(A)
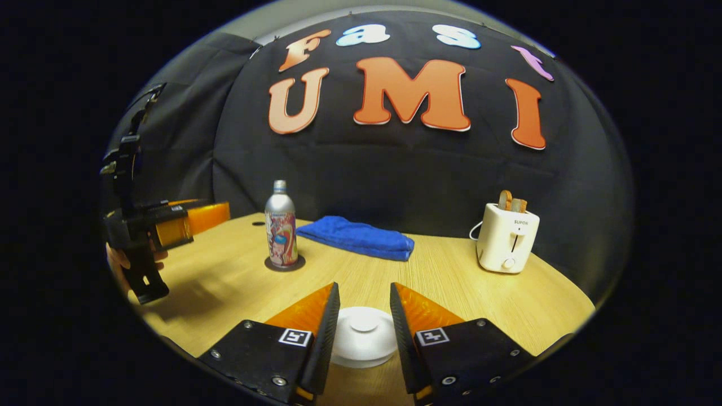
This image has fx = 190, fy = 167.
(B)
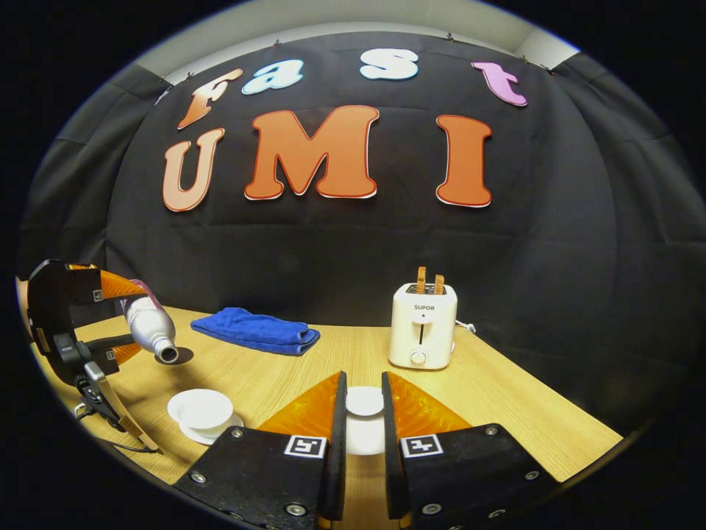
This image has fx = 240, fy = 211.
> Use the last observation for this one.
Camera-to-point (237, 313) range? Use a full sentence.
Relative to the camera, point (237, 313) sits at a depth of 65.9 cm.
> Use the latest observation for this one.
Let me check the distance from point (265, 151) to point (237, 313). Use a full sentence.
The Euclidean distance from point (265, 151) to point (237, 313) measures 55.4 cm.
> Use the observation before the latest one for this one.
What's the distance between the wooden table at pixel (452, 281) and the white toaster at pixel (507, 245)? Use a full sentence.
Measured in 3D, the distance from the wooden table at pixel (452, 281) to the white toaster at pixel (507, 245) is 15.6 cm.
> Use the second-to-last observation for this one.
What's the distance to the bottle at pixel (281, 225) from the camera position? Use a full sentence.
From where the picture was taken, the bottle at pixel (281, 225) is about 32.2 cm away.
